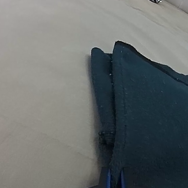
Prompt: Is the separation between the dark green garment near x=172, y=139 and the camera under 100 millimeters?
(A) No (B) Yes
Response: (A) No

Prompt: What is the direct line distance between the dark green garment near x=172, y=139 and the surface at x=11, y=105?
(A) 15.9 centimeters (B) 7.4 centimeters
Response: (A) 15.9 centimeters

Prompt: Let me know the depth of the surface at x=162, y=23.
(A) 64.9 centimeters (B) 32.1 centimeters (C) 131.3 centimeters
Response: (A) 64.9 centimeters

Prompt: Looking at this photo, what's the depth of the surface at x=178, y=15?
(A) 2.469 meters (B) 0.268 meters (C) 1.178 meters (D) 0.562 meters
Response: (C) 1.178 meters

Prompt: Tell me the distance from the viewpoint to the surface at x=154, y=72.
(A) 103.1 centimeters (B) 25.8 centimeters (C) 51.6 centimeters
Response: (B) 25.8 centimeters

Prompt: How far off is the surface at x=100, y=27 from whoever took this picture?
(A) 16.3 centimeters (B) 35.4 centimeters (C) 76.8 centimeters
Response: (B) 35.4 centimeters

